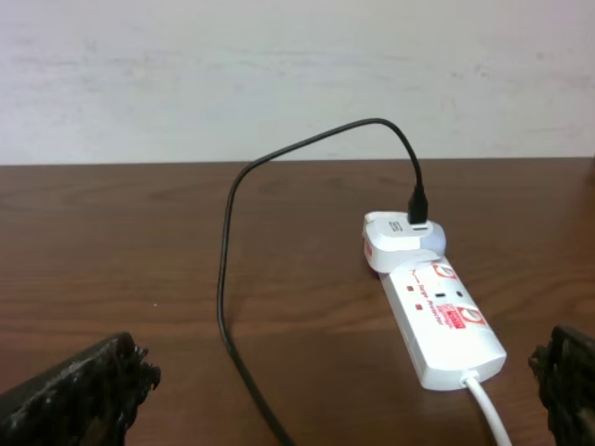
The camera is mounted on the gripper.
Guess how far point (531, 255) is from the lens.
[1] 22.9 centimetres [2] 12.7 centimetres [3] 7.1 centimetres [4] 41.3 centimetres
4
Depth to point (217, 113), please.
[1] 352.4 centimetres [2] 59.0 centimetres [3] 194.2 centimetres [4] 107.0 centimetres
2
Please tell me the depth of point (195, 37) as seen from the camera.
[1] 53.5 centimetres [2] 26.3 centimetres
1
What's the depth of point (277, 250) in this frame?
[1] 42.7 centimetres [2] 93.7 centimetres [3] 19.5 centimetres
1
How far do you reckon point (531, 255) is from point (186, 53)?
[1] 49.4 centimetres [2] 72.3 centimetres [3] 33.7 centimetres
1
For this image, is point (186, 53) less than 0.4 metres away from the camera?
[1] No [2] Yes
1
